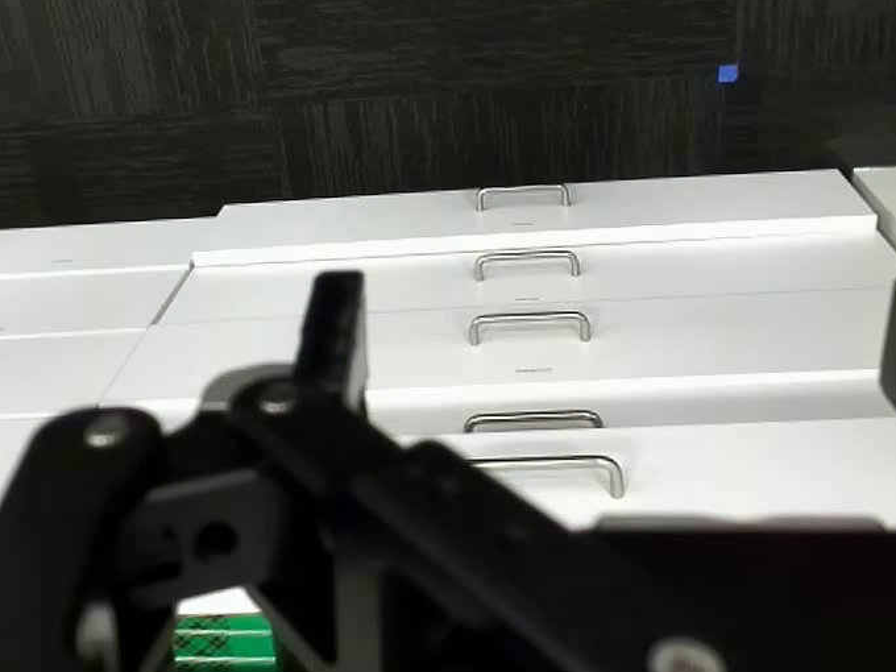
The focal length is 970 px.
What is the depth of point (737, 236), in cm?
106.7
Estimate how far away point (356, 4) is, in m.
1.257
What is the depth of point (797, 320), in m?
0.888
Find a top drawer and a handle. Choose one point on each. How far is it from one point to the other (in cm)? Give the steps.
Top drawer: at (737, 204), depth ~ 111.2 cm
Handle: at (497, 316), depth ~ 91.2 cm
Gap in the image plane ~ 30.5 cm
Depth gap = 111.2 - 91.2 = 20.0 cm
Straight-line distance = sqrt(gap in the image plane**2 + depth gap**2) = sqrt(30.5**2 + 20.0**2) = 36.5 cm
